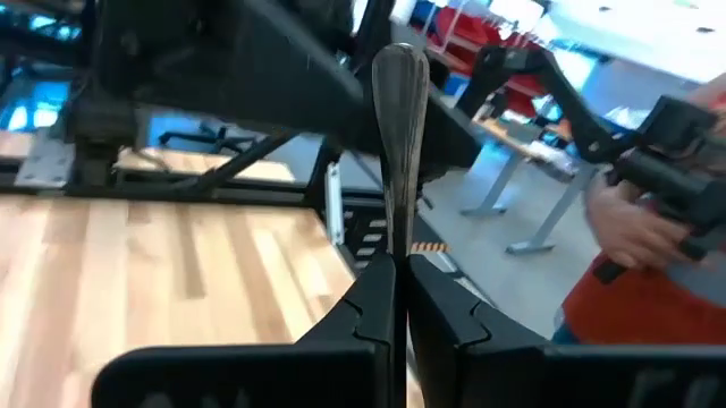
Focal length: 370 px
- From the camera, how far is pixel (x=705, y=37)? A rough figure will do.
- 391 cm
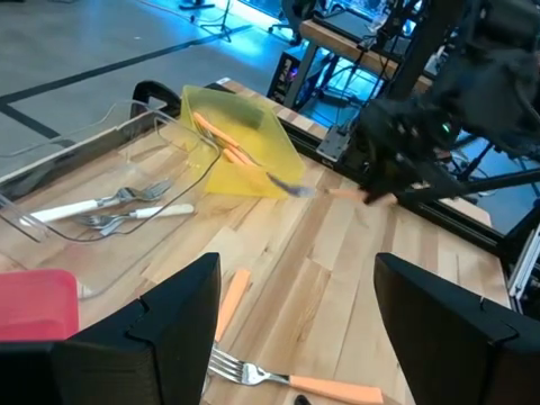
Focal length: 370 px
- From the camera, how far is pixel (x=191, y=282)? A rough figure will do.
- 8 cm
